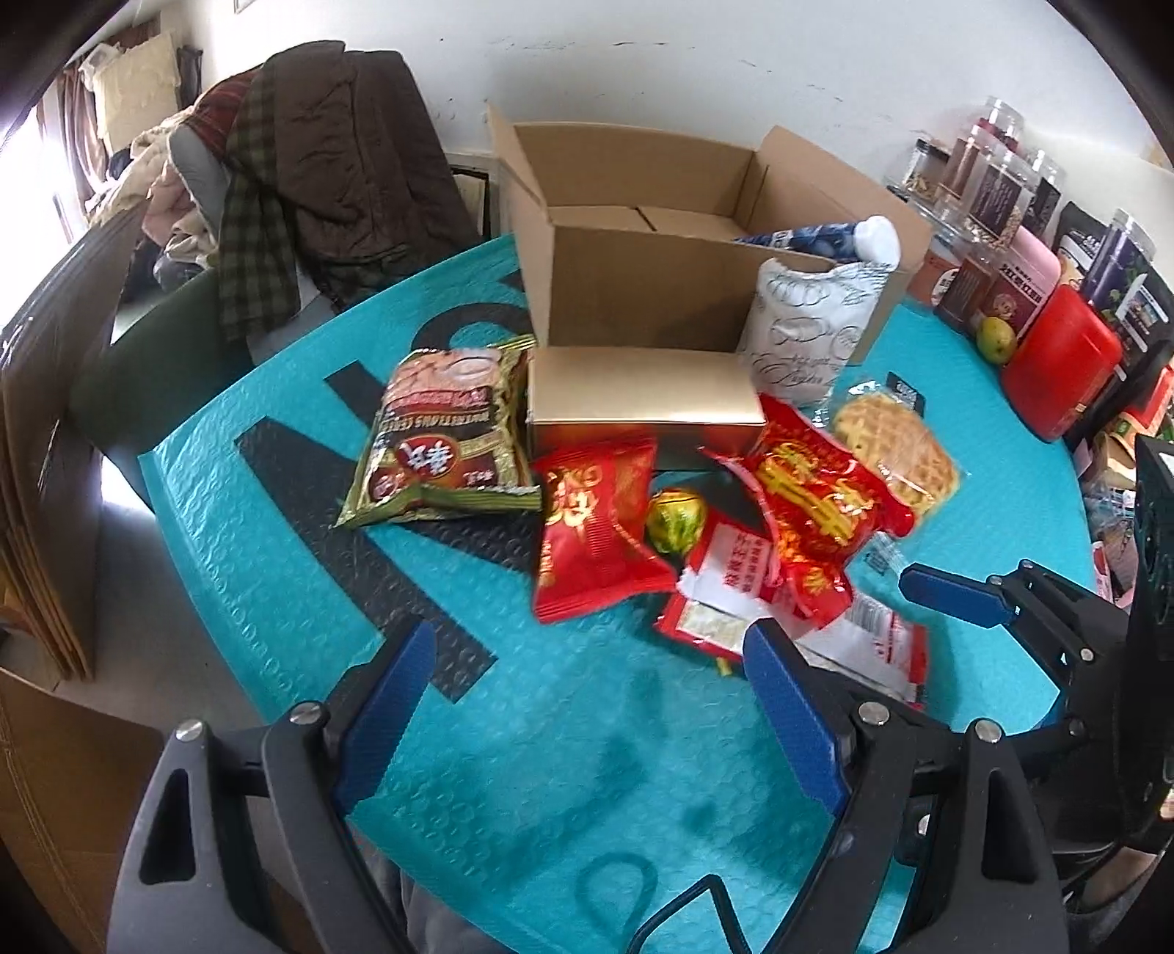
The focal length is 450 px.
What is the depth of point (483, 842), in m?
0.113
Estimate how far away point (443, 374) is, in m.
0.183
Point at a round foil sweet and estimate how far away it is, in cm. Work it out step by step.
Pixel: (676, 522)
Endpoints: (646, 515), (703, 529)
Apparent span = √((703 - 646)² + (529 - 515)²) = 59 px
Physical span ≈ 2.2 cm
Depth = focal length × physical span / apparent span = 450 × 2.2 / 59 = 16.8 cm
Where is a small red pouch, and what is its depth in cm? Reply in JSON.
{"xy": [595, 536], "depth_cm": 15.5}
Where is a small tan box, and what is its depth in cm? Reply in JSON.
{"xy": [646, 397], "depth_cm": 17.8}
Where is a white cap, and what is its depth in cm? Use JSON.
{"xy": [876, 241], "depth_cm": 17.5}
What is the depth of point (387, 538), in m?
0.172
